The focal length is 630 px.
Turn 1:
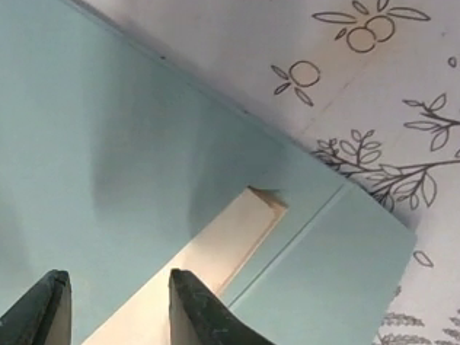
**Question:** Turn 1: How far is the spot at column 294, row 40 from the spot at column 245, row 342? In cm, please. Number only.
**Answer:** 6.2

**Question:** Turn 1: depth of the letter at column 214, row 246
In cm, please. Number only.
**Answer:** 16.3

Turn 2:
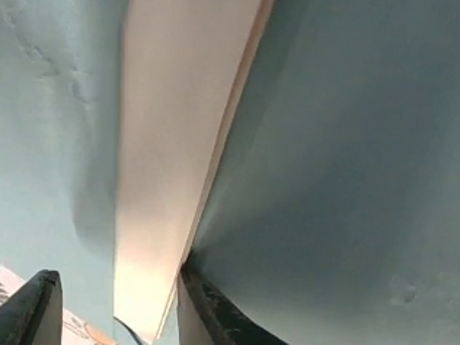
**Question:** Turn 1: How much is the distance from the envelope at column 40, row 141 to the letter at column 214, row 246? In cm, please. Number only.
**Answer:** 5.3

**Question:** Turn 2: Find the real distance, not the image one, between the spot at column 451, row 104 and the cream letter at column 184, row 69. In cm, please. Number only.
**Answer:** 4.2

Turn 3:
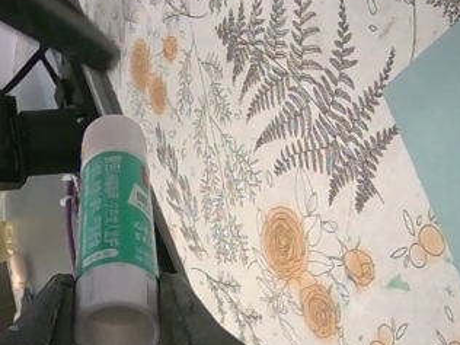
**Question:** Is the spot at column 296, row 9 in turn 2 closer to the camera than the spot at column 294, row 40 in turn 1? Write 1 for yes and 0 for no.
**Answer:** 1

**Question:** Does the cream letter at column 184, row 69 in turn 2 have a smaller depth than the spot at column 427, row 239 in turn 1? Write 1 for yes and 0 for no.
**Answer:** 1

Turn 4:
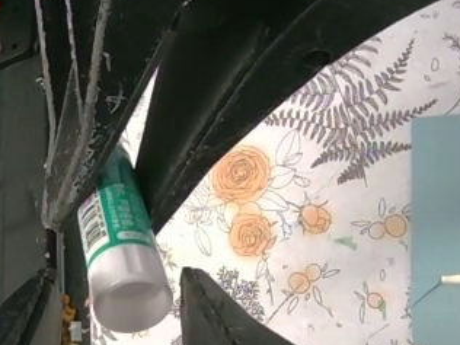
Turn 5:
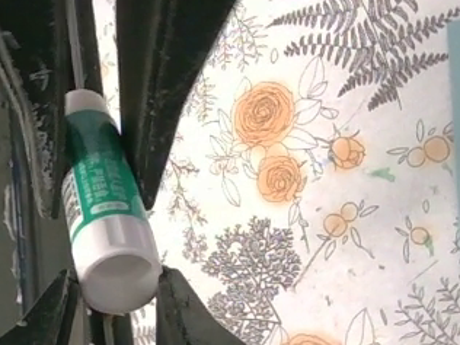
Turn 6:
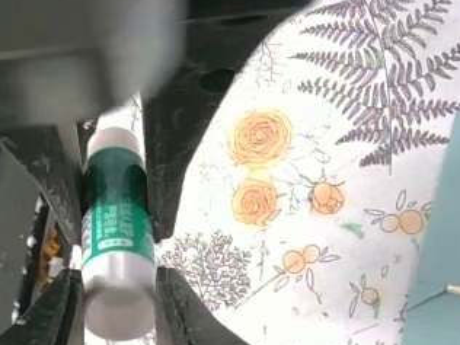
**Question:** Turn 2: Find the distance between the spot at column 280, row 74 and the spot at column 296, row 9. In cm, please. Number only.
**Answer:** 1.2

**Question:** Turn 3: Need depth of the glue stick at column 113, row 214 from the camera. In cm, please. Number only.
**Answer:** 14.9

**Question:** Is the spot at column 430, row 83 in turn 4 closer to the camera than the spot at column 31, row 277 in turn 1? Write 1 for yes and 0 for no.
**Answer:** 0

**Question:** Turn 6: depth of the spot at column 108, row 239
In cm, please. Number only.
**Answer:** 15.5

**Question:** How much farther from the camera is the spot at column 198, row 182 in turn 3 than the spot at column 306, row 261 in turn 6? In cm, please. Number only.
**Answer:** 8.3

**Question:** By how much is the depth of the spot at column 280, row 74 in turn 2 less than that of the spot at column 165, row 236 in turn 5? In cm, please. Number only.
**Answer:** 29.1

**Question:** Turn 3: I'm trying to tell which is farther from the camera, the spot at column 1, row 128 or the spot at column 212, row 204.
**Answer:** spot at column 1, row 128

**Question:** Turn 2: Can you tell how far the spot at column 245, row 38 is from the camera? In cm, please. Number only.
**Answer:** 10.0

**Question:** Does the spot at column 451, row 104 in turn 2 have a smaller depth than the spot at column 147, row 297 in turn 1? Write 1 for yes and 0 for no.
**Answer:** 1

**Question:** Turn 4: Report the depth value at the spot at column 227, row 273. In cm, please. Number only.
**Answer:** 38.7

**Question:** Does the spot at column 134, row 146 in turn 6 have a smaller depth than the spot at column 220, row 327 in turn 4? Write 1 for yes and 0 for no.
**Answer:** 0

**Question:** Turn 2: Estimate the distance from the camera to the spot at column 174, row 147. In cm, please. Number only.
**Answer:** 12.2

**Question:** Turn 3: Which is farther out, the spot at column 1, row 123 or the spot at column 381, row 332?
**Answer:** spot at column 1, row 123

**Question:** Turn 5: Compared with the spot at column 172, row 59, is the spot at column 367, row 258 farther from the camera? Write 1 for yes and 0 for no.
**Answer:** 1

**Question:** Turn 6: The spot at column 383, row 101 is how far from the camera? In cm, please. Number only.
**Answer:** 36.7

